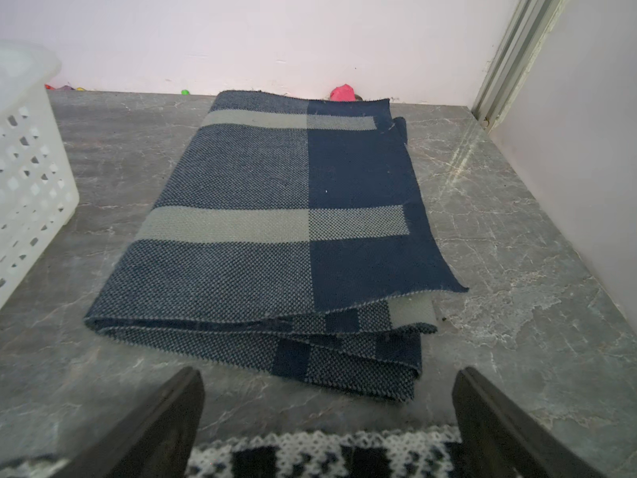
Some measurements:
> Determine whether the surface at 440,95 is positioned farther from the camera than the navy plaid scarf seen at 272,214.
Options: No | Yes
Yes
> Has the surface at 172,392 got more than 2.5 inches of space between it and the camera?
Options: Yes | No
Yes
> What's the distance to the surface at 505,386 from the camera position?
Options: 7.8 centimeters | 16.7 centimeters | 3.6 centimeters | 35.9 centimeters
16.7 centimeters
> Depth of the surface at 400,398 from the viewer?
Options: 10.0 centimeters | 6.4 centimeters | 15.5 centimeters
15.5 centimeters
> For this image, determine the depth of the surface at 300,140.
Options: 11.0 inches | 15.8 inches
11.0 inches
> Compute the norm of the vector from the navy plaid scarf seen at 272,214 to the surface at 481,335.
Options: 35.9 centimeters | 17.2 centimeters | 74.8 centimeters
17.2 centimeters
